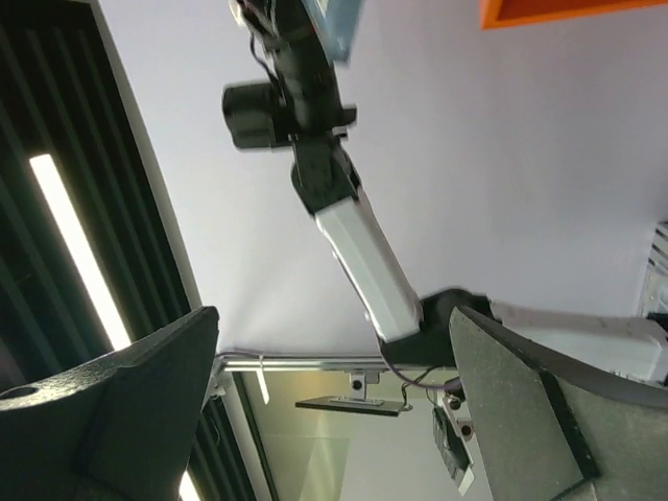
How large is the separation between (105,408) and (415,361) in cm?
45.0

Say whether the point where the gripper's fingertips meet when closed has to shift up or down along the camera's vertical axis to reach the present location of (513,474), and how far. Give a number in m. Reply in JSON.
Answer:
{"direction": "down", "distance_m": 0.033}

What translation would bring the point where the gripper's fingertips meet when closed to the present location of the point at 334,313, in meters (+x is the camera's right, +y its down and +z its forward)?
(-0.006, 0.112, 0.766)

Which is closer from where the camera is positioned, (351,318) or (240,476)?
(351,318)

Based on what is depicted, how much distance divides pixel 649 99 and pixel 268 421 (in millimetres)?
3496

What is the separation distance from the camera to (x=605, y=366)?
47.8 centimetres

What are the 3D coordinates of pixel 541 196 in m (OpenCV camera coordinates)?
(0.361, -0.103, 0.721)

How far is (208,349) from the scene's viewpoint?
136mm

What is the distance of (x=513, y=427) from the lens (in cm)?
9.5

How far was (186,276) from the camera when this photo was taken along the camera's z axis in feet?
9.564

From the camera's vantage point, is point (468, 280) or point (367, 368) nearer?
point (468, 280)

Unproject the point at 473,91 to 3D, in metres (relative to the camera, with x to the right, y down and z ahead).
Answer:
(0.219, -0.265, 0.658)

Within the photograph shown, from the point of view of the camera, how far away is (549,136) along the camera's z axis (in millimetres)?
671

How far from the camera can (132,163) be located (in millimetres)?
2390

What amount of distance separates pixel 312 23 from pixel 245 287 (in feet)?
2.212

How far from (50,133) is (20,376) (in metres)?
1.106

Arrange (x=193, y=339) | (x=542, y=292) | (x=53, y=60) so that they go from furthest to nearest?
(x=53, y=60), (x=542, y=292), (x=193, y=339)

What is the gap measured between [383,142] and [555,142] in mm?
286

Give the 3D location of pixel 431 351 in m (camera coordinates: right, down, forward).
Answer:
(0.111, 0.114, 0.486)

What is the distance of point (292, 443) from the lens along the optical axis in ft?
11.739

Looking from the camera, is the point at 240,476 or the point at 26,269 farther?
the point at 240,476

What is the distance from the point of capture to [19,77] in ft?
5.813

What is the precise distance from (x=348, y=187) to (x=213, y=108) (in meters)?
0.431

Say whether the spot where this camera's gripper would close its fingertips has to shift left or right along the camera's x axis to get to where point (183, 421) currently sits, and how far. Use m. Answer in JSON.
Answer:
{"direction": "left", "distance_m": 0.042}

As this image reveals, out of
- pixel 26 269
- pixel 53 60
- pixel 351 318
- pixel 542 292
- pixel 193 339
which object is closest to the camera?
pixel 193 339

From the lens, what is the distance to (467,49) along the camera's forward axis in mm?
630

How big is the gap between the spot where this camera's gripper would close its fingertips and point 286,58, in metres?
0.287
